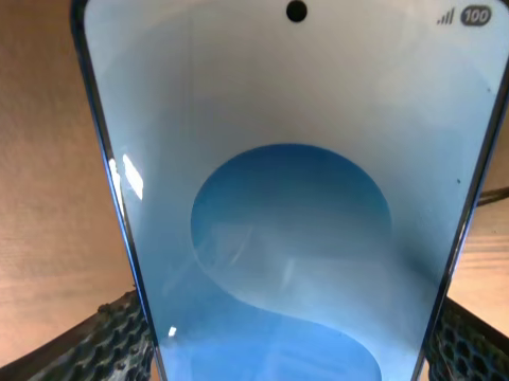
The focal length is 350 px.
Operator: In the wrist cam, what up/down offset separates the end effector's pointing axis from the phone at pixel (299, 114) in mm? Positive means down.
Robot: -57
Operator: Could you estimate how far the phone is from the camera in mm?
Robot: 63
